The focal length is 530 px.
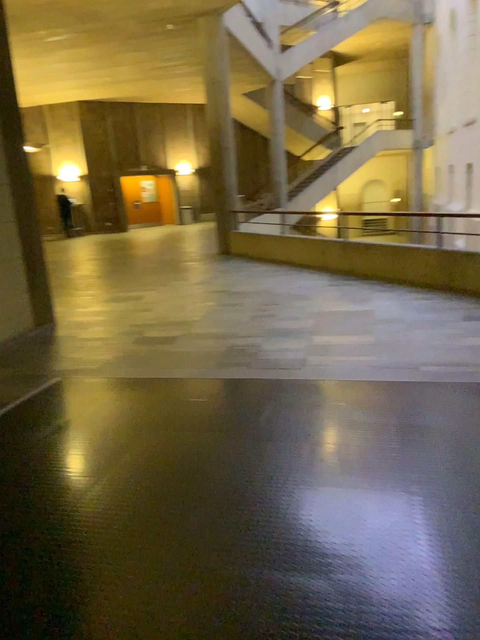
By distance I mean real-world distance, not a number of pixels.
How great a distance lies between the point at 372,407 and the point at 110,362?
7.94 ft

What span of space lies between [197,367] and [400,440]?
2045mm

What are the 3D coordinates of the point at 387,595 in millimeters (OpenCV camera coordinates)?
(488, 926, 1740)

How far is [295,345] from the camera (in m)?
4.88

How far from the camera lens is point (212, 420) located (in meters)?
3.34

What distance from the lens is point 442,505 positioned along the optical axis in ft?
7.33

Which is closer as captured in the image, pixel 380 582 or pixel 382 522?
pixel 380 582

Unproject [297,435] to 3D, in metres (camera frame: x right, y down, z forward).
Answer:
(0.33, 0.69, 3.01)

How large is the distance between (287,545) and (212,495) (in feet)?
1.64

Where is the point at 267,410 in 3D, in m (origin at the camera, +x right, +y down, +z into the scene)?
(0.19, 0.63, 3.45)

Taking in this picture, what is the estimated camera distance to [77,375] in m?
4.47

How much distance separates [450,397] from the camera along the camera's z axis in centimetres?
348

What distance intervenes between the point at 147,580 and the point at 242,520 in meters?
0.48

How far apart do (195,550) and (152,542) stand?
0.18 metres

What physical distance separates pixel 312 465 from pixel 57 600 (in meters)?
1.32

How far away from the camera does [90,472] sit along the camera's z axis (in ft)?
8.81

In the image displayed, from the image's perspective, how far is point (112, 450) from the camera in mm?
2934

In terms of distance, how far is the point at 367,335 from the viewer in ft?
16.3

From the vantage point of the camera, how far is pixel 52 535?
218 cm
